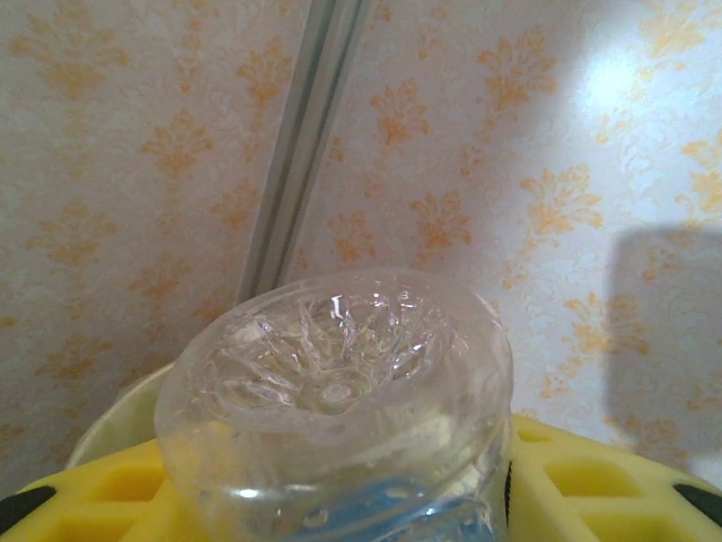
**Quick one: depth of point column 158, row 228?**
Roughly 35.5 centimeters.

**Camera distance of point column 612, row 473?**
It's about 6.9 centimeters away.

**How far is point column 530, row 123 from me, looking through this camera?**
Close to 30.5 centimeters.

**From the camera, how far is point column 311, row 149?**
Point column 311, row 149 sits about 39.6 centimeters away.

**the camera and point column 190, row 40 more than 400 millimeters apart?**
Nope.

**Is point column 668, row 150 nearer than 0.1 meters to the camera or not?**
Nope.

